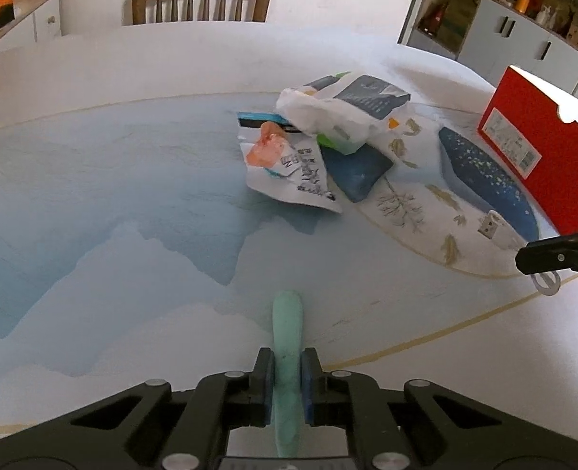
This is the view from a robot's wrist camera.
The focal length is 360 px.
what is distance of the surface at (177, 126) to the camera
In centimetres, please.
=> approx. 29.6 centimetres
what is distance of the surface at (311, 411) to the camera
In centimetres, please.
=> approx. 9.2 centimetres
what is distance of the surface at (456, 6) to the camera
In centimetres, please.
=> approx. 221.3 centimetres
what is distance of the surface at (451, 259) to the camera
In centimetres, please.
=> approx. 24.6 centimetres
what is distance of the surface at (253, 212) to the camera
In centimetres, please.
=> approx. 23.9 centimetres
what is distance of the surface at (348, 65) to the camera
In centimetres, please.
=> approx. 48.3 centimetres
